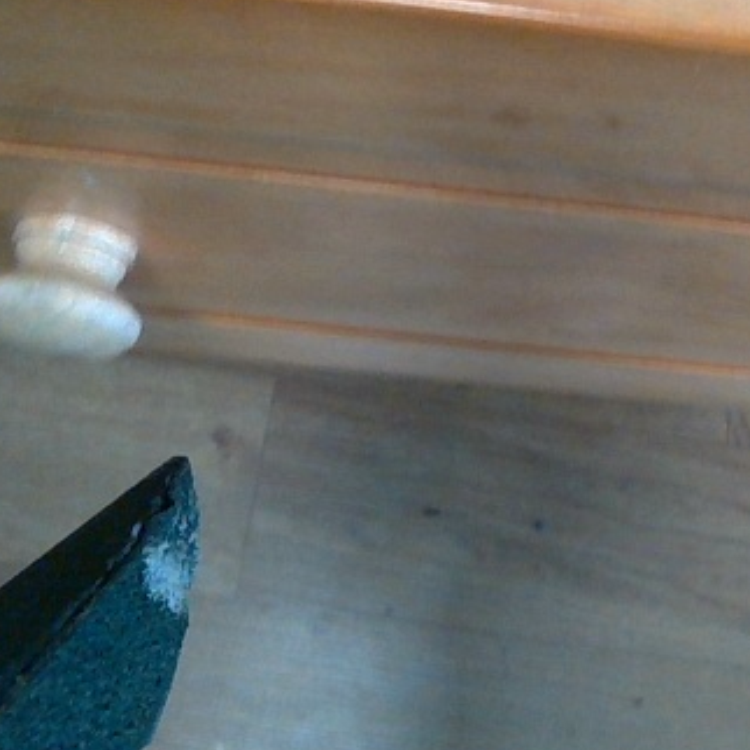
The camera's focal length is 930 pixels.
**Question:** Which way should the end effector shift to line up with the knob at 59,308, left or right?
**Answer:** left

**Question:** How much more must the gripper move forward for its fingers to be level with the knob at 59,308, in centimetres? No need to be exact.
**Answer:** about 4 centimetres

